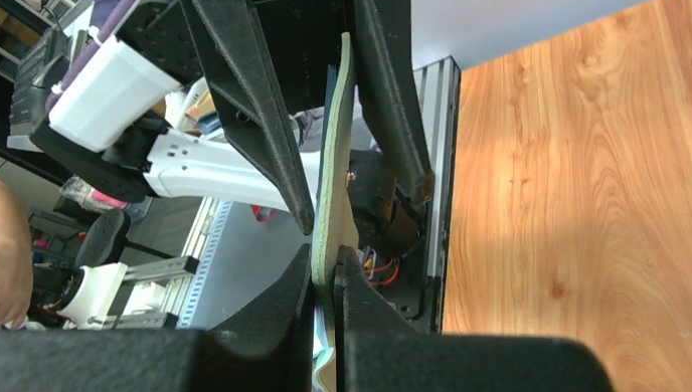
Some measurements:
Query: Check the photo: how much farther is the surface at (82, 183) than the surface at (105, 226)? Reply in plain English.
Result: Measured from the camera, the surface at (82, 183) sits behind the surface at (105, 226) by 1.43 m.
Query: I want to know how far the surface at (592, 205) is from the camera. Reply in plain English.
Result: The distance between the lens and the surface at (592, 205) is 0.41 m.
Query: In this photo, does the surface at (229, 13) lie less than 0.093 m from the point the shot was taken from?
Result: No
Query: Which is the far one, the surface at (38, 178) or the surface at (574, 292)? Reply in plain English.
Result: Of the pair the surface at (38, 178) and the surface at (574, 292), the one farther out is the surface at (38, 178).
Query: Depth estimate for the surface at (172, 221), please. Reply in plain English.
Result: From where the picture was taken, the surface at (172, 221) is about 2.91 m away.
Query: how far is it the surface at (38, 178) to the surface at (82, 183)
Reply in plain English.
Result: As the crow flies, the surface at (38, 178) to the surface at (82, 183) is 0.50 m.
